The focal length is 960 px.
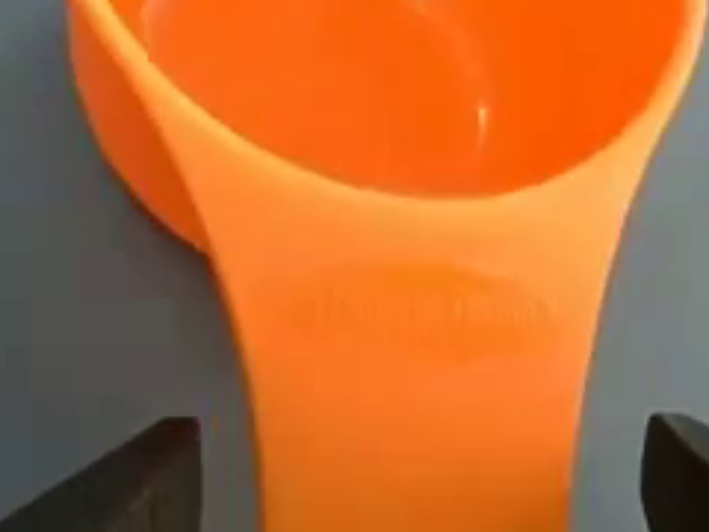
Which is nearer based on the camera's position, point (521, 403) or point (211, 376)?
point (521, 403)

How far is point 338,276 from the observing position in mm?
87

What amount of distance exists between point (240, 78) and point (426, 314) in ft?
0.216

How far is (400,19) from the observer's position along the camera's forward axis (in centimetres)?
14.5

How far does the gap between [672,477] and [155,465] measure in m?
0.053

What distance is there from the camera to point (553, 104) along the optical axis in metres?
0.131

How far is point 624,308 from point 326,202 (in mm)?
105

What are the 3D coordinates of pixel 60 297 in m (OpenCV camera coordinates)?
(-0.043, 0.005, 0.142)

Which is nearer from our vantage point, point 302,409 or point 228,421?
point 302,409

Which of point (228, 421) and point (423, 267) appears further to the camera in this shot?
point (228, 421)

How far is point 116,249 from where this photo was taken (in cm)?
14.6

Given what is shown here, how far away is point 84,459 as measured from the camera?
137 mm

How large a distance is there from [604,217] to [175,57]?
0.073 metres

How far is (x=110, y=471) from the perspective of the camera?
0.087m

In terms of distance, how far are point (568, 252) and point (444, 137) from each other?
57mm

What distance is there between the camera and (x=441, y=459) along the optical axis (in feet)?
0.304

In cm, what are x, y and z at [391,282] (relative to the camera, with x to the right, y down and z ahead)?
(0.3, 0.2, 8.8)

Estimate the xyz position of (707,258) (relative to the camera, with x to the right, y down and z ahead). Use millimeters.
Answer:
(68, -1, 184)

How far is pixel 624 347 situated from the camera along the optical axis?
0.174 metres

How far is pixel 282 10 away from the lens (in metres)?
0.143

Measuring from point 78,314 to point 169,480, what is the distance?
6.0 cm
